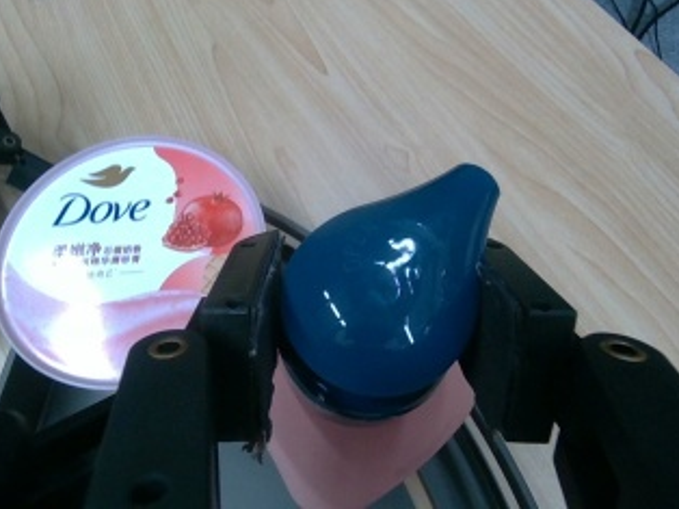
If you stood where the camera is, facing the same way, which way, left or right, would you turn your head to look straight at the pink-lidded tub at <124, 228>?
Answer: left
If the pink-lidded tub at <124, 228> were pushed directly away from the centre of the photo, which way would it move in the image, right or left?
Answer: left
